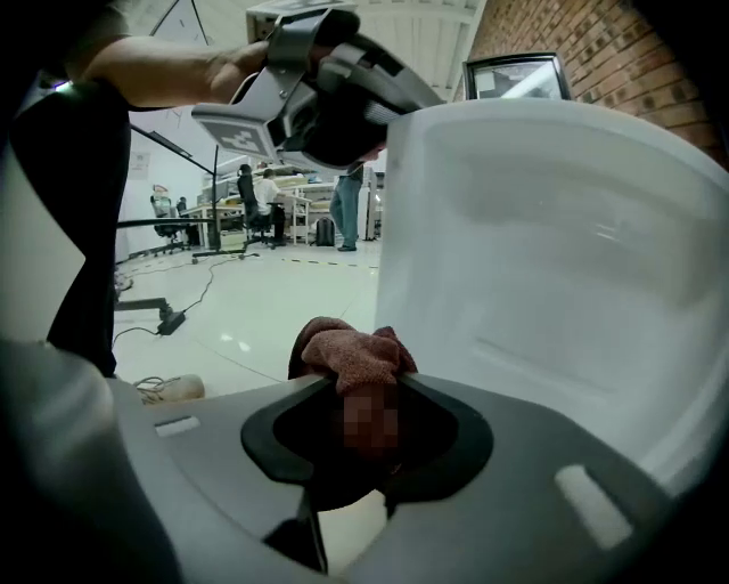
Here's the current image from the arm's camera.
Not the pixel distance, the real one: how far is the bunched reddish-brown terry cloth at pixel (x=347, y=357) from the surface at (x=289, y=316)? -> About 0.57m
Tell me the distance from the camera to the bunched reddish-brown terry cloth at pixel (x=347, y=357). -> About 0.09m
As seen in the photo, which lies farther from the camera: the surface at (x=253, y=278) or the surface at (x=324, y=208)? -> The surface at (x=324, y=208)
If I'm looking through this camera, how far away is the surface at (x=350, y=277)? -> About 1.10m
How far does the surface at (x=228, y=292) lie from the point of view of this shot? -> About 0.73m
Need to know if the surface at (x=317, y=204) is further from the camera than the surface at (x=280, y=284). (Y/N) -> Y
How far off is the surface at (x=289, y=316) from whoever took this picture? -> About 0.59m
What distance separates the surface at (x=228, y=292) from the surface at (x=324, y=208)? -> About 2.44m
